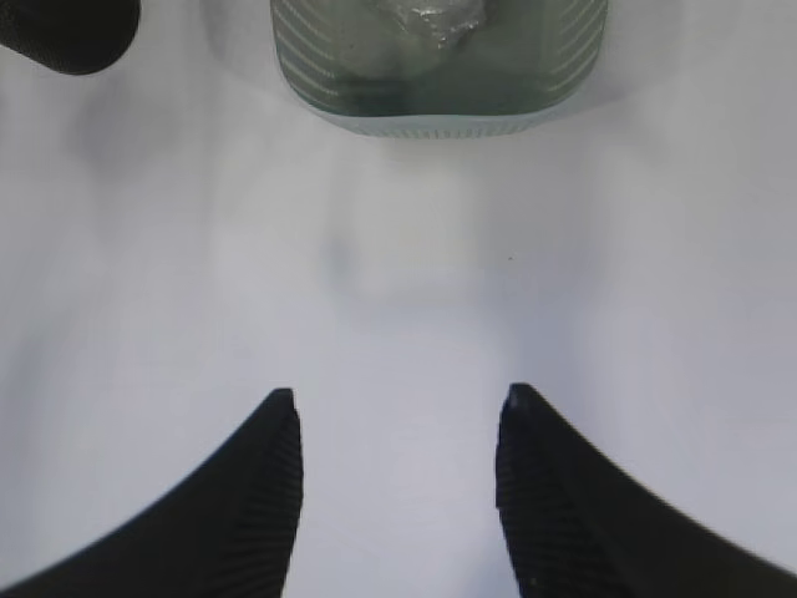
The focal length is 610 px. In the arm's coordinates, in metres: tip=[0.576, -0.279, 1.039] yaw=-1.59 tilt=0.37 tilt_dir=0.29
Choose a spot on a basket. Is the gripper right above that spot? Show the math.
Basket: pixel (436, 64)
Going straight down, the gripper lands at: (436, 288)
Offset right in the image ≈ -0.001 m
Offset up in the image ≈ 0.132 m
Image right, in the arm's axes = (cos(yaw), sin(yaw)) = (cos(-1.59), sin(-1.59)) = (-0.019, -1.000)
Image up, in the arm's axes = (-sin(yaw), cos(yaw)) = (1.000, -0.019)
Move = offset right · image right + offset up · image up = -0.001 · (-0.019, -1.000) + 0.132 · (1.000, -0.019) = (0.132, -0.002) m
Goal = tip + move = (0.576, -0.279) + (0.132, -0.002) = (0.708, -0.281) m
Length of the move = √(0.132² + (-0.002)²) = 0.132 m
Lined up (within 0.02 m)? 0.132 ≥ 0.02, so no
